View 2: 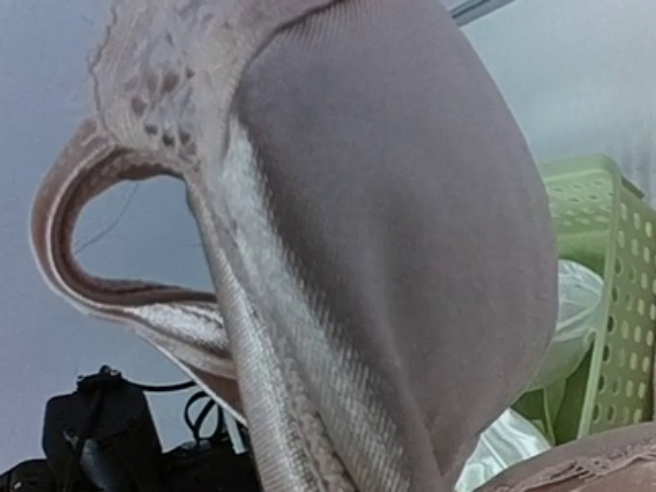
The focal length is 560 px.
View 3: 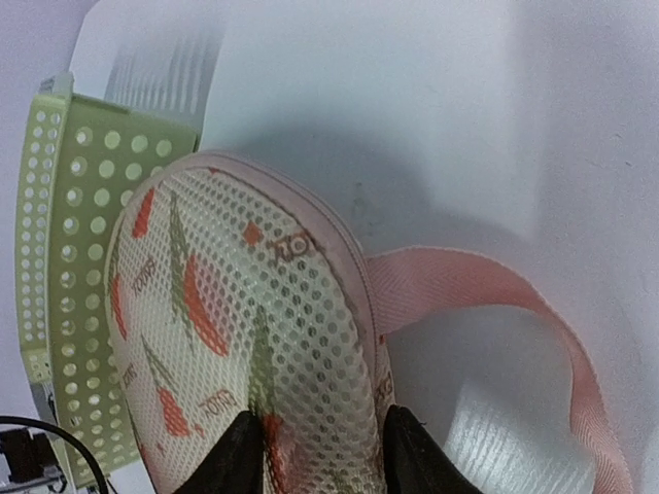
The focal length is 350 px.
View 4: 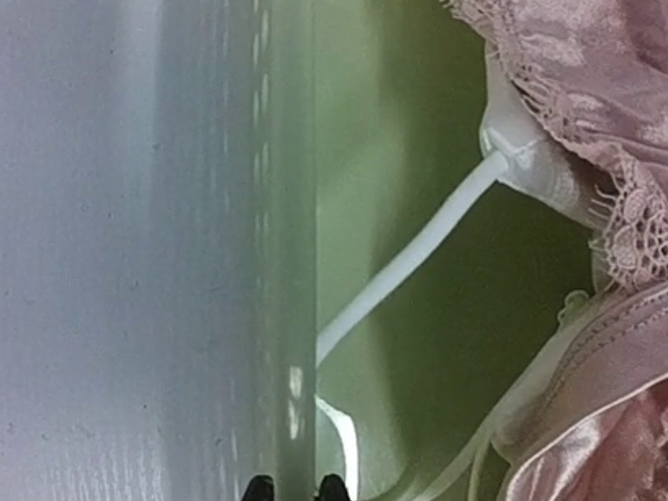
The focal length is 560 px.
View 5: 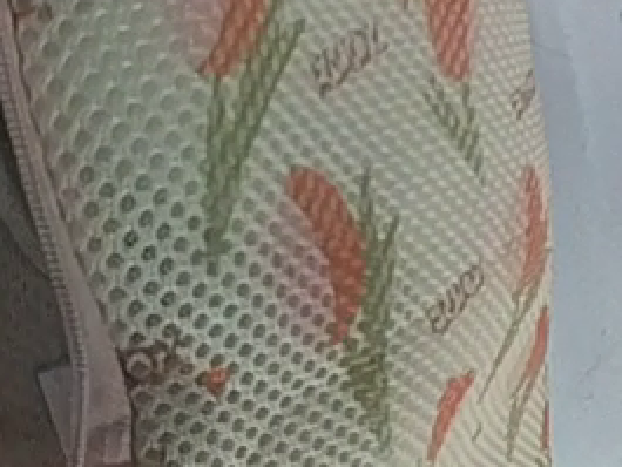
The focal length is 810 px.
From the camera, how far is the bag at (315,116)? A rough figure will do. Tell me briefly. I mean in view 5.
13 centimeters.

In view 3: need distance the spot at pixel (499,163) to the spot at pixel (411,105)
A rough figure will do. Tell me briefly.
Around 4 centimeters, point to point.

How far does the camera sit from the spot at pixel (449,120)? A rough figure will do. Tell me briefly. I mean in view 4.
About 16 centimeters from the camera.

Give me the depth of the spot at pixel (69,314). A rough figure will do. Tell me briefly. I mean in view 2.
Roughly 59 centimeters from the viewpoint.

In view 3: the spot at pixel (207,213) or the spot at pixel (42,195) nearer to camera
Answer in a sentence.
The spot at pixel (207,213) is closer to the camera.

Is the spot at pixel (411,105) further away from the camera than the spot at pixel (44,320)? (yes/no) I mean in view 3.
no

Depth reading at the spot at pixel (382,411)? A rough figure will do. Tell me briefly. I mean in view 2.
Somewhere near 7 centimeters.

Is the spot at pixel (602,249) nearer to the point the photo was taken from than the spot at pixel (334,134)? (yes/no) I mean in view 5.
no

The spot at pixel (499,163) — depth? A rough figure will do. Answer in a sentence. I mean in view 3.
That's 10 centimeters.

